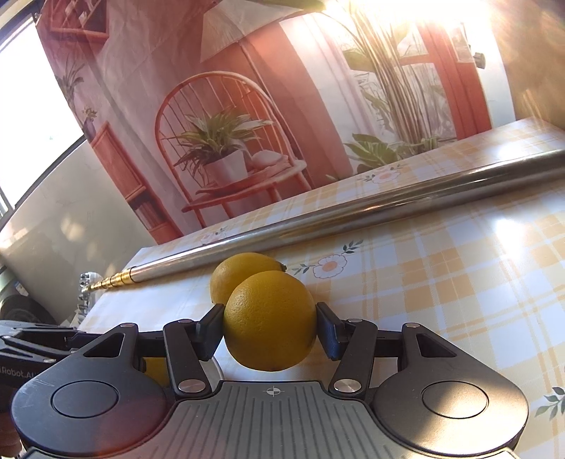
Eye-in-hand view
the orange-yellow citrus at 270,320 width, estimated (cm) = 4.5
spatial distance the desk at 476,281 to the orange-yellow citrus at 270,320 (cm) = 13.5
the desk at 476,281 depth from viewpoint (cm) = 13.2
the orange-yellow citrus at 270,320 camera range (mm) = 116
